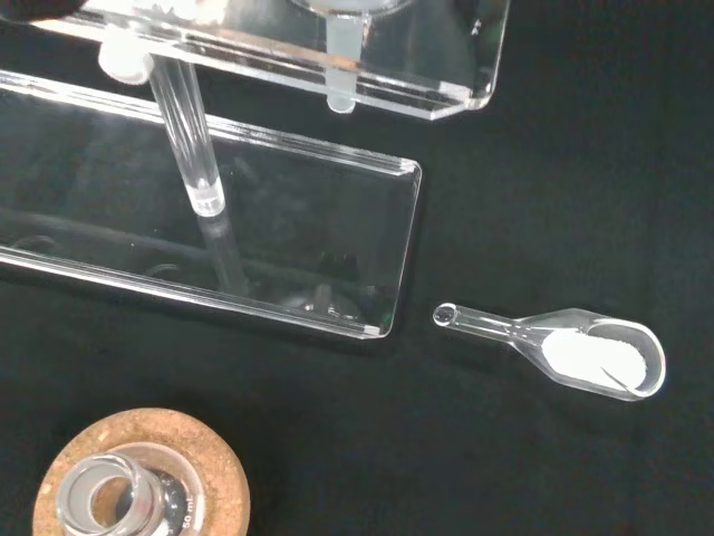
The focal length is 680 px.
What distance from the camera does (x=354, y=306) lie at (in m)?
0.322

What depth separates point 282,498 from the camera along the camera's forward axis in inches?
11.42

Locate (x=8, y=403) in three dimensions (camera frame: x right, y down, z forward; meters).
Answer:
(-0.151, 0.058, 0.295)

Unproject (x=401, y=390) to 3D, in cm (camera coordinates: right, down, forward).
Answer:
(1.9, 5.5, 31.0)

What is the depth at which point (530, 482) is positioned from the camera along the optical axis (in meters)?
0.301

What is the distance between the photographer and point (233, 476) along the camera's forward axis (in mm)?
266

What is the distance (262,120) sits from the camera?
35.4 centimetres

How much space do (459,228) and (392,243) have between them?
0.116 ft

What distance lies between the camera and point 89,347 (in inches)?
12.05

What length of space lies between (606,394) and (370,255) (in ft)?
0.417

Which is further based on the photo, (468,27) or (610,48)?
(610,48)

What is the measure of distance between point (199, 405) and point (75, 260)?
0.091m

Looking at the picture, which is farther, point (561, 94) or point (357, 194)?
point (561, 94)

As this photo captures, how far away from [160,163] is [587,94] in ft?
0.757

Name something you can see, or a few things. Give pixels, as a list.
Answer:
- clear scoop (570, 350)

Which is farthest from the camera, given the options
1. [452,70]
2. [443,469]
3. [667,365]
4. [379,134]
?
[379,134]

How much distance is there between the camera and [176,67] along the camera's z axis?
0.222m

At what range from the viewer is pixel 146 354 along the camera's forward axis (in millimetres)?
307
